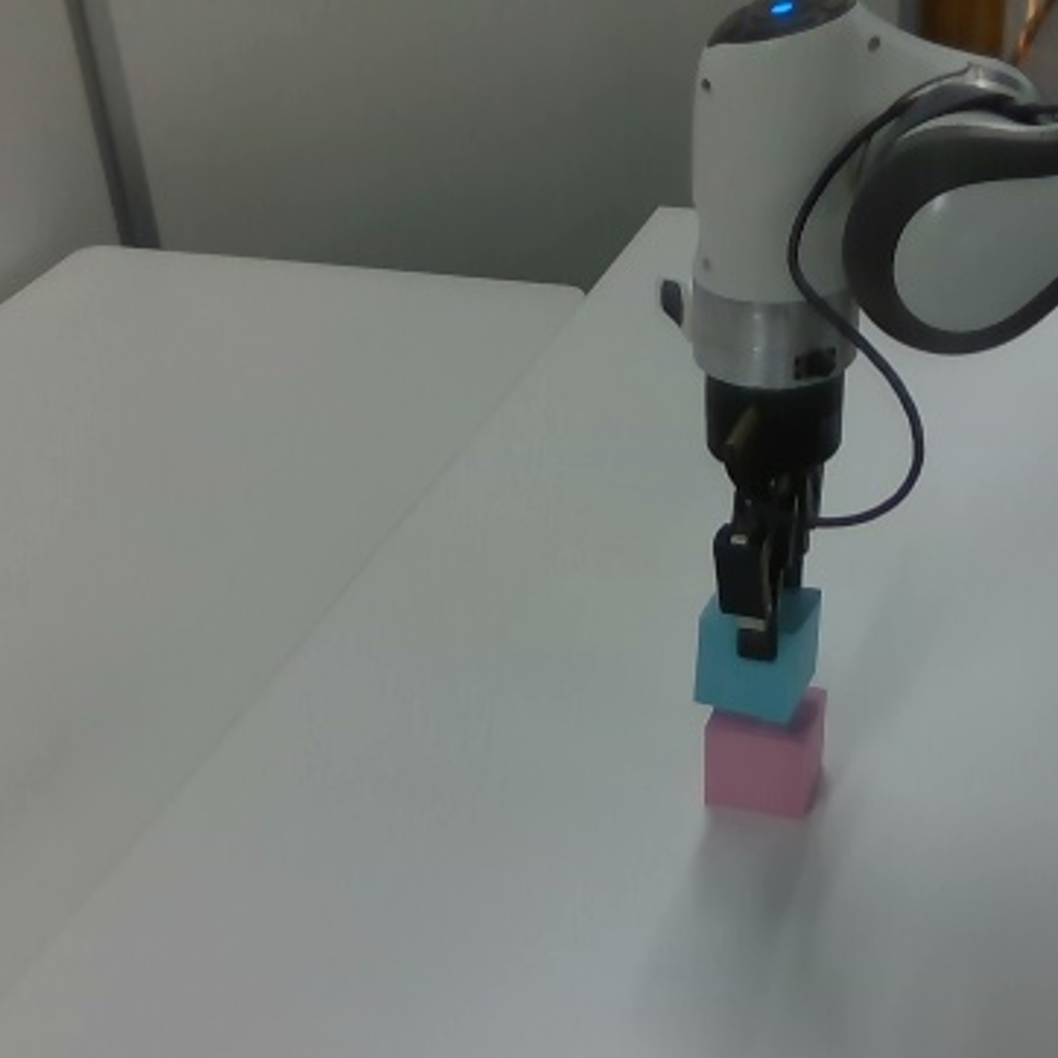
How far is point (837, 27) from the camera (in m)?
0.828
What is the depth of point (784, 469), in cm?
95.5
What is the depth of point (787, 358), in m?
0.909
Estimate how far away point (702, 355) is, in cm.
93.7
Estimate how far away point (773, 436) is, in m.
0.943
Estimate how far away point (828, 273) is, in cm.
89.0
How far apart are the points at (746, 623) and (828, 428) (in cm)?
12.6
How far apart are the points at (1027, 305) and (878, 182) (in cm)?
8.6
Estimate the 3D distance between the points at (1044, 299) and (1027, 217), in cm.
4.2
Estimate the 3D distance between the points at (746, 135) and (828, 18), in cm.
6.3
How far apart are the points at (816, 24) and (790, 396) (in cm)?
18.9
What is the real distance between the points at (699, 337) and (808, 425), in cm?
7.3
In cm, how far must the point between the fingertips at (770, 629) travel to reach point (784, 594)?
2.7
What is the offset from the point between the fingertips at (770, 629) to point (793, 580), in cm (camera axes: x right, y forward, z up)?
1.4, 0.4, 3.0
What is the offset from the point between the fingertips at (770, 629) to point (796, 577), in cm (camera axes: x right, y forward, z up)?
1.6, 0.2, 3.1
